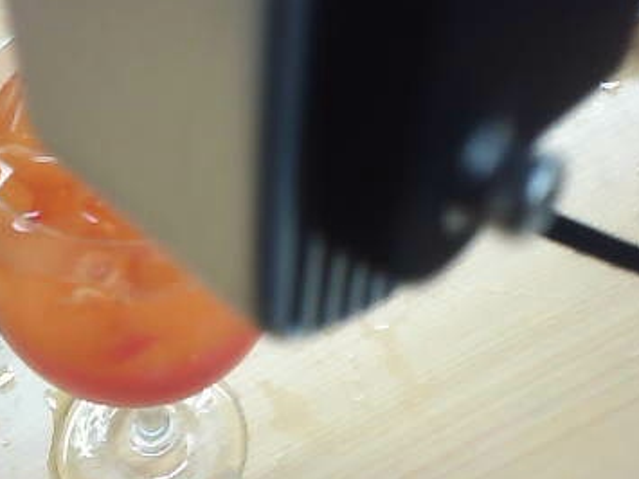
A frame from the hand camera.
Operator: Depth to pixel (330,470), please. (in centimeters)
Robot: 33.2 centimeters
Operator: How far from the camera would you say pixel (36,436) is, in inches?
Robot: 12.6 inches
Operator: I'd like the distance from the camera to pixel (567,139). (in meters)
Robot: 0.448 meters
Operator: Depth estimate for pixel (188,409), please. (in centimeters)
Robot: 33.4 centimeters
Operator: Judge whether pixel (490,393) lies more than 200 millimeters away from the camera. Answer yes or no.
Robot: yes
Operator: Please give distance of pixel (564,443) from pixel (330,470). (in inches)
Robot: 3.9 inches
